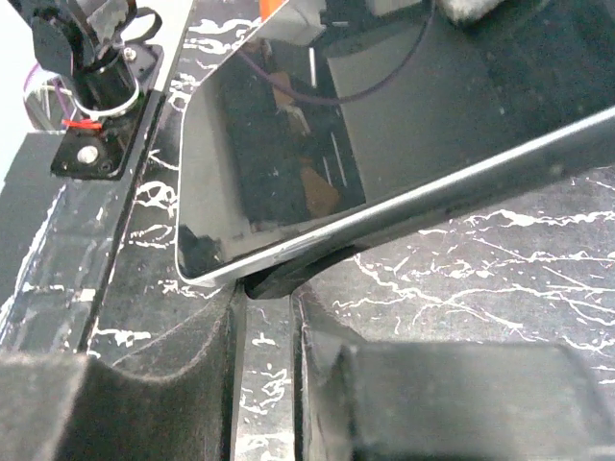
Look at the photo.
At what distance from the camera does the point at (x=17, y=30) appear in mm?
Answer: 506 mm
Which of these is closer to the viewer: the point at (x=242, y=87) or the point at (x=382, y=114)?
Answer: the point at (x=382, y=114)
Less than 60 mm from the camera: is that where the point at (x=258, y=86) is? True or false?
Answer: false
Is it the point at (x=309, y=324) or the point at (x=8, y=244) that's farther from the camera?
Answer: the point at (x=8, y=244)
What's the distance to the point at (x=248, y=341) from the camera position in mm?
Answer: 309 mm
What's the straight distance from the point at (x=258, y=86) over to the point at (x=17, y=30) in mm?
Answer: 569 mm
